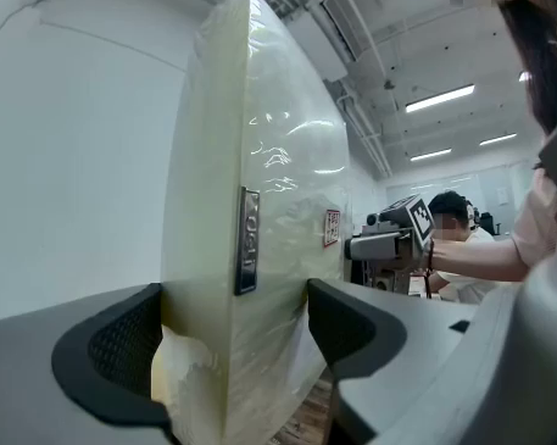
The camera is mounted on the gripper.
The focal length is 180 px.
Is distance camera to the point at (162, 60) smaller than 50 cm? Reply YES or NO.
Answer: NO
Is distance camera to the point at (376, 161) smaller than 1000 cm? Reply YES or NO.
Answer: YES
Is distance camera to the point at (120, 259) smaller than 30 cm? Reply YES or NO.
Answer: NO
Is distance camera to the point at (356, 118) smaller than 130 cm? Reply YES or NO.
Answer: NO
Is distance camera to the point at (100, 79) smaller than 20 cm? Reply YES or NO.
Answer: NO
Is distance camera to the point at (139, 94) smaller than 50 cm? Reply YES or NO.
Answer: NO
